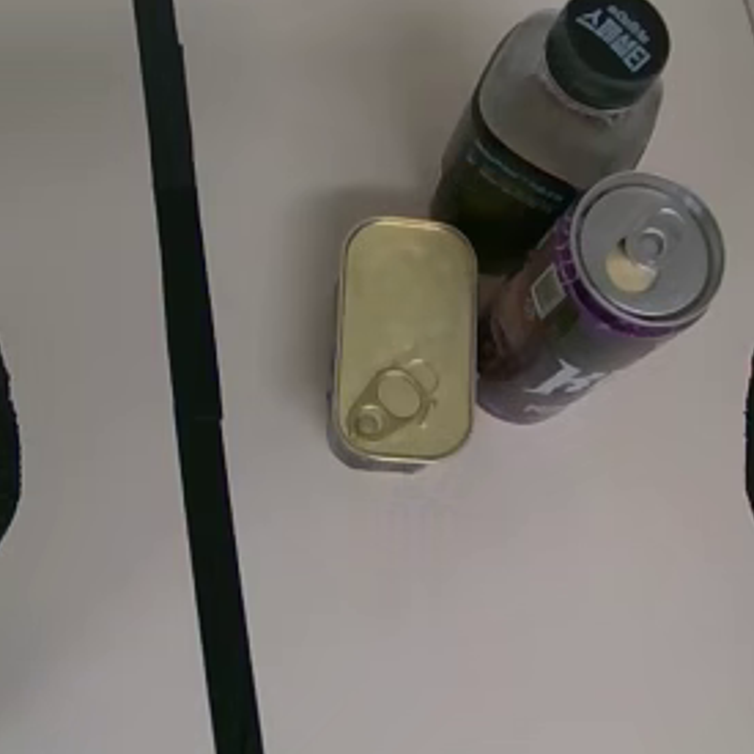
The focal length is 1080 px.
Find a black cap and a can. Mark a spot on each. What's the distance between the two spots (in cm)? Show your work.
Black cap: pixel (607, 47), depth ≈ 35.9 cm
Can: pixel (626, 272), depth ≈ 35.2 cm
Difference across the image ≈ 7.5 cm
Depth difference = 35.9 - 35.2 = 0.7 cm
Straight-line distance = √(difference across the image² + depth difference²) = √(7.5² + 0.7²) = 7.5 cm
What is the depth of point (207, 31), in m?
0.510
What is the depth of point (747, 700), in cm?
46.7
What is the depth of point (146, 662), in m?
0.417
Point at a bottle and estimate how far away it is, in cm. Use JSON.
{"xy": [557, 116], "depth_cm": 38.1}
